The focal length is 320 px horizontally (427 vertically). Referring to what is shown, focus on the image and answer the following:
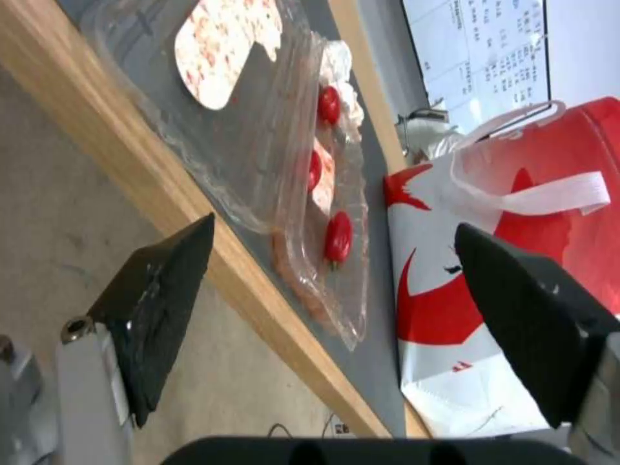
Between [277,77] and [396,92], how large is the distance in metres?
3.209

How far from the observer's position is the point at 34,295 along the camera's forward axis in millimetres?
679

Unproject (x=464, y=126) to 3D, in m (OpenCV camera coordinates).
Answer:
(1.582, -0.826, 3.191)

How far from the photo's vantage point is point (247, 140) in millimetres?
192

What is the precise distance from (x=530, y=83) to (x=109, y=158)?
328.1 centimetres

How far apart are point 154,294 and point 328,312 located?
128 mm

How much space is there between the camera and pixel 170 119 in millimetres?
140

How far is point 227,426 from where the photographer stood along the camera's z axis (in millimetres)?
1059

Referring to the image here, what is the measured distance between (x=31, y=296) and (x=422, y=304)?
2.626 feet

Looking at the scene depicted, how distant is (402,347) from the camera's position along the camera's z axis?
0.394m

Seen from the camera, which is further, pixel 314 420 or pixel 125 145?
pixel 314 420

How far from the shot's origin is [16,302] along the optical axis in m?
0.652

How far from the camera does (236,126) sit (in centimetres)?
18.5

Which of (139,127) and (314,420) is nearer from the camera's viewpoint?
(139,127)

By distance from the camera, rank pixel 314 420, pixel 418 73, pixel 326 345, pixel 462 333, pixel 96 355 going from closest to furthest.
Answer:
pixel 96 355
pixel 326 345
pixel 462 333
pixel 314 420
pixel 418 73

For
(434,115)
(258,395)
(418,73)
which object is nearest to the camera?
(258,395)

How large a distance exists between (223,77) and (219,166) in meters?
0.039

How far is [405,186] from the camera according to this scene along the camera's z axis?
502mm

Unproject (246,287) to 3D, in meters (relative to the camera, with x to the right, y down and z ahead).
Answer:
(-0.034, 0.022, 0.171)

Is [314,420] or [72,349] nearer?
[72,349]

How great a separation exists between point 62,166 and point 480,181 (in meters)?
0.929

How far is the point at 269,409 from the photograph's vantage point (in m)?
1.271

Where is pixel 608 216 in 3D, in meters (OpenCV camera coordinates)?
(0.282, -0.013, 0.293)
